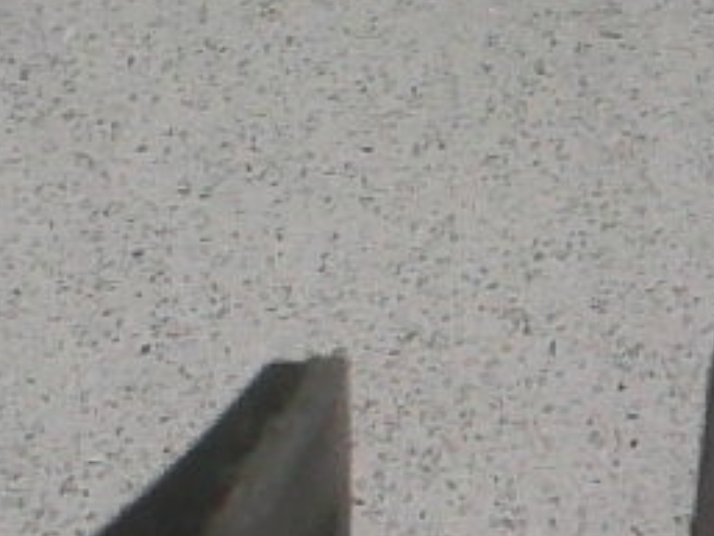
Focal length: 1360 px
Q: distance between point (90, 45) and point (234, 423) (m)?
0.336 meters
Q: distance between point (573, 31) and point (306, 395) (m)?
0.303 meters
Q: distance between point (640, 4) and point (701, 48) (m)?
0.025 meters
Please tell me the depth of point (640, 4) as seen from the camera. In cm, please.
39.6 centimeters
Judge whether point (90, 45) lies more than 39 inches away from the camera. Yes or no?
no
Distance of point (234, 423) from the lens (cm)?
10.5 centimeters
